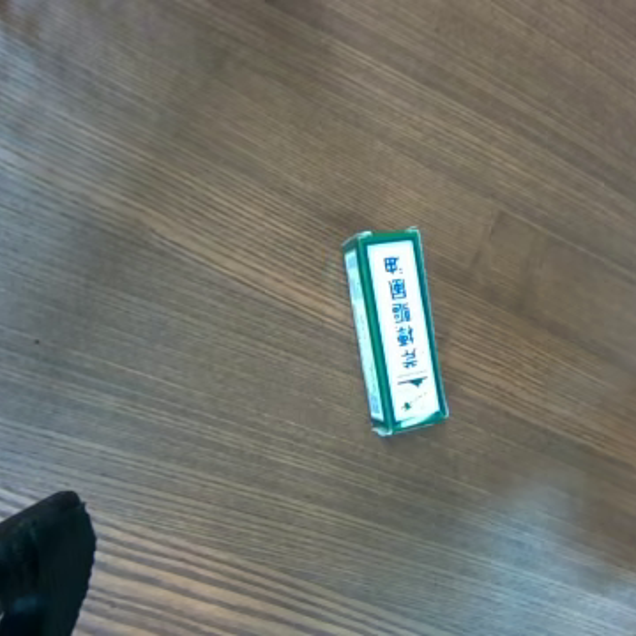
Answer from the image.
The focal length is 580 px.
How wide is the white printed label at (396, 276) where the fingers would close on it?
0.023 m

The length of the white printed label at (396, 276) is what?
0.084 m

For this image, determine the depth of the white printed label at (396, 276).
0.272 m

